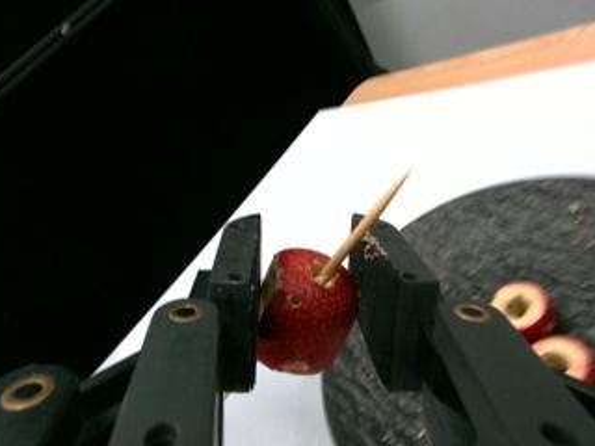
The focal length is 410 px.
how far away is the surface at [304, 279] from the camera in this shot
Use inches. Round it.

4 inches

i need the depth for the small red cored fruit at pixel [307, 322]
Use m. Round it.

0.09 metres

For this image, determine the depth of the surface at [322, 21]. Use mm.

1164 millimetres

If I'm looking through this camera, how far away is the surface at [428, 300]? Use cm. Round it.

7 centimetres

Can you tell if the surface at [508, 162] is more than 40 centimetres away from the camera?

No

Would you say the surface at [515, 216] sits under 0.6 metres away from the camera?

Yes

